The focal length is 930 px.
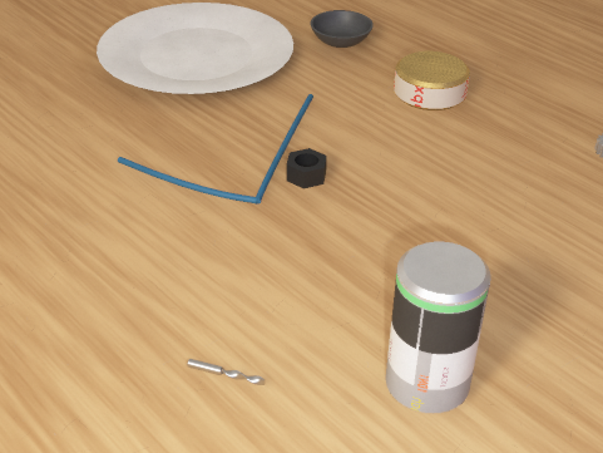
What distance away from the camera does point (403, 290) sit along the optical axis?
65.1cm

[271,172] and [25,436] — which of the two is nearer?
[25,436]

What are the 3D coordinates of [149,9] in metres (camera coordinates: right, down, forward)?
(-0.199, -0.284, 1.225)

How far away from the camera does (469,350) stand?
0.673 m

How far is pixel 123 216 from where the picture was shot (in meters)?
0.899

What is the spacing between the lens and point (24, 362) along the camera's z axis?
0.745 metres

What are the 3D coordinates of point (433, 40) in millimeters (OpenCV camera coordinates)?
(169, -238, 1200)

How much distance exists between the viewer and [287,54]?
3.714 ft

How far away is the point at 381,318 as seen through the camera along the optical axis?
0.792 meters

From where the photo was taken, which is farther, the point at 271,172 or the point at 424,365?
the point at 271,172

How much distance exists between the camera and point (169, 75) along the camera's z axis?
1.109 metres

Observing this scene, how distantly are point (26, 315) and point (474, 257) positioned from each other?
1.251ft

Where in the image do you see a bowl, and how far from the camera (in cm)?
[341, 28], 121.0 cm

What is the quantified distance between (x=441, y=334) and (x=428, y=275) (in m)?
0.043

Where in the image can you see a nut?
(306,168)

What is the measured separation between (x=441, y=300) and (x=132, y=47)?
0.665 meters

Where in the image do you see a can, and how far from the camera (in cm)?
(431, 80), 104.6 cm

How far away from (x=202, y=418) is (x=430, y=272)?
0.678ft

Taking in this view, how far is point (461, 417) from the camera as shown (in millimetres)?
707
